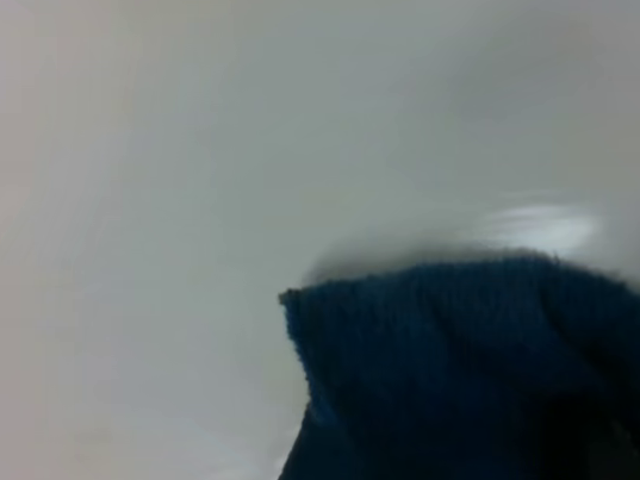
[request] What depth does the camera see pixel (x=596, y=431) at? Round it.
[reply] ~11 cm.
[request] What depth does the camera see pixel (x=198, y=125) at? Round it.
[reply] ~14 cm.
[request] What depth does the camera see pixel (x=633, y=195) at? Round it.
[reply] ~12 cm.
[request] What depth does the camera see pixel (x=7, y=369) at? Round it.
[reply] ~16 cm.
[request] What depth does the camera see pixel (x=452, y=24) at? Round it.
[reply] ~12 cm.
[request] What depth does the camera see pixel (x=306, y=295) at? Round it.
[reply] ~14 cm.
